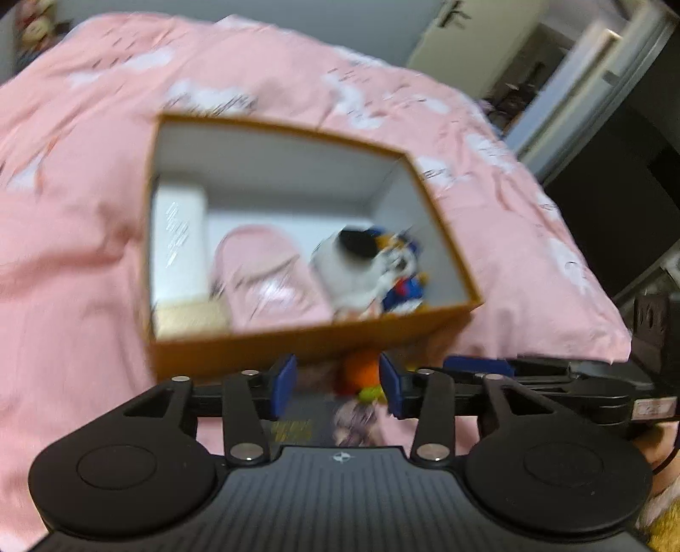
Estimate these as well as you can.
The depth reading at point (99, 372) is 16.2 centimeters.
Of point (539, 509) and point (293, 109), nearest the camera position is point (539, 509).
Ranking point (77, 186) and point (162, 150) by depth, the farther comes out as point (162, 150).
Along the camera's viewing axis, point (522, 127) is 272.8 centimeters out.
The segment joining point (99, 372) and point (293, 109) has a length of 44.6 centimeters.
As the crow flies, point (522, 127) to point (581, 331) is 346.7 centimeters.
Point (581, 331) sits 27.3 centimeters from the camera.
